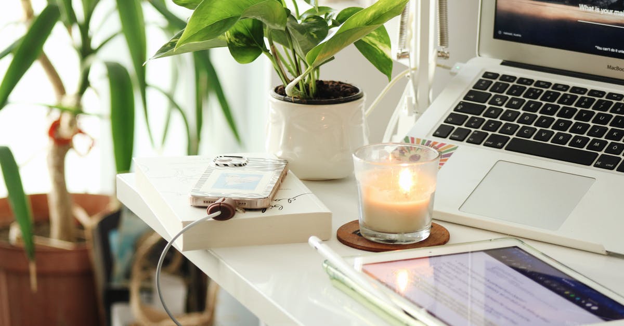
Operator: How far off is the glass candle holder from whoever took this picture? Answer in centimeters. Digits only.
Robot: 98.2
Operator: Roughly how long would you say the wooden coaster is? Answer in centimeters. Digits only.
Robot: 10.0
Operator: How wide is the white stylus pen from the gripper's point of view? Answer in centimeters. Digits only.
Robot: 0.8
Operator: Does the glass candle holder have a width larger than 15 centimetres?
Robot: no
